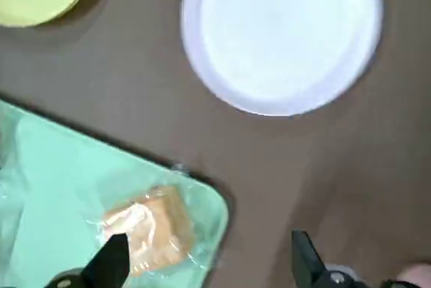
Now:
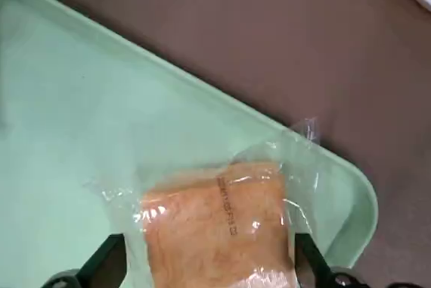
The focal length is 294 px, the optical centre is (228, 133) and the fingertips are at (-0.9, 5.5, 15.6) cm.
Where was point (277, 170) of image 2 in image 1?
[170, 190]
